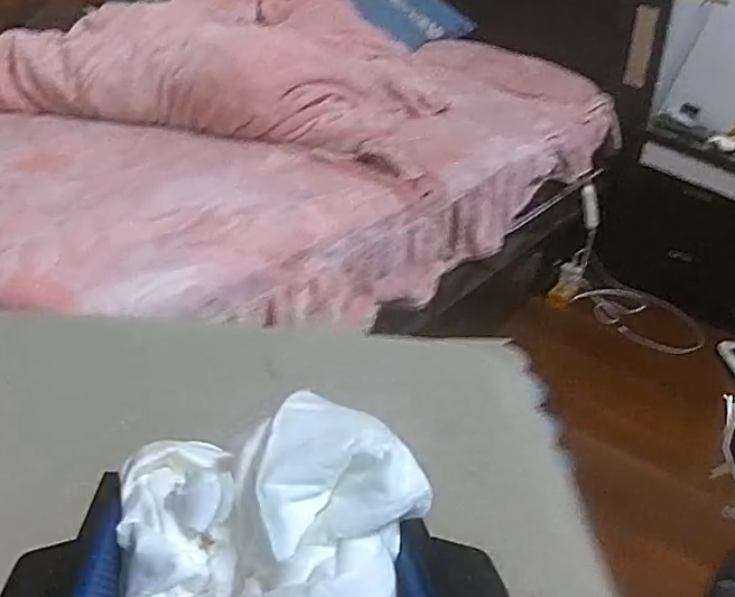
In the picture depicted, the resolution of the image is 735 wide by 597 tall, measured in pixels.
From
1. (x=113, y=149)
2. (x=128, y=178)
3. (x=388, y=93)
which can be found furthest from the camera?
(x=388, y=93)

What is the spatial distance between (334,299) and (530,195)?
0.717 m

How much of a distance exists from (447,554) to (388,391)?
0.359 m

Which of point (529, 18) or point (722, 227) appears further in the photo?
point (529, 18)

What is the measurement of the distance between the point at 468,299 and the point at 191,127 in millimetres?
559

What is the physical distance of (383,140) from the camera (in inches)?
42.09

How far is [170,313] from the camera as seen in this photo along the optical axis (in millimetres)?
641

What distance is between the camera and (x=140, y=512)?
0.329 ft

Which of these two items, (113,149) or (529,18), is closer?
(113,149)

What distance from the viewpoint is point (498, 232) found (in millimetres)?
1302

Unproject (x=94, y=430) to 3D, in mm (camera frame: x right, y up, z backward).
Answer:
(-155, -77, -368)

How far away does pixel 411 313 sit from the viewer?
1065 mm

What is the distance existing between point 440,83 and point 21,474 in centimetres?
159.3

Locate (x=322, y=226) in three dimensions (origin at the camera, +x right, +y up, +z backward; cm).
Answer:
(-5.7, 9.0, -86.6)

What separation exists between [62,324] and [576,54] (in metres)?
2.025

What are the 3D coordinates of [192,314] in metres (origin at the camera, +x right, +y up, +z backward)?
(-0.172, -0.015, -0.663)

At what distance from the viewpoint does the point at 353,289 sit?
0.948 metres

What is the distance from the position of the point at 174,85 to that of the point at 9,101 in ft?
1.015

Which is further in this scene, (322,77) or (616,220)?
(616,220)

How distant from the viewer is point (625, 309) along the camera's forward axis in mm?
1792

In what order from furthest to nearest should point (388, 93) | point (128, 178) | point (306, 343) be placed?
point (388, 93) → point (128, 178) → point (306, 343)

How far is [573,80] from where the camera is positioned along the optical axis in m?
1.950

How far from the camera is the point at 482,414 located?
1.475ft
